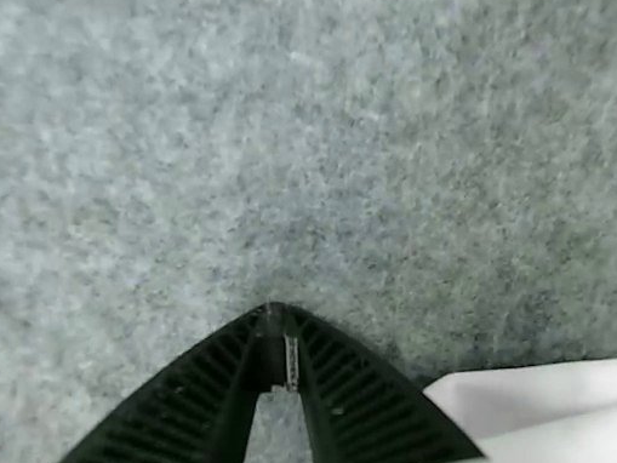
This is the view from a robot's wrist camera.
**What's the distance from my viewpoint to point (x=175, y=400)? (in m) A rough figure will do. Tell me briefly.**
The depth of point (x=175, y=400) is 0.09 meters.

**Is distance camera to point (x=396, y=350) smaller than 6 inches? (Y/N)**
Y

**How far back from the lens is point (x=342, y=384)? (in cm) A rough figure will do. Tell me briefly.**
In camera coordinates, point (x=342, y=384) has a depth of 10 centimeters.

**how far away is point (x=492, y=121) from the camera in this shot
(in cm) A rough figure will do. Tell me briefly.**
In camera coordinates, point (x=492, y=121) has a depth of 11 centimeters.

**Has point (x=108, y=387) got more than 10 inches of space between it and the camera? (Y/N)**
N

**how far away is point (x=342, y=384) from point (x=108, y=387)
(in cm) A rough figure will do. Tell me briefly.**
Measured point to point, point (x=108, y=387) and point (x=342, y=384) are 5 centimeters apart.

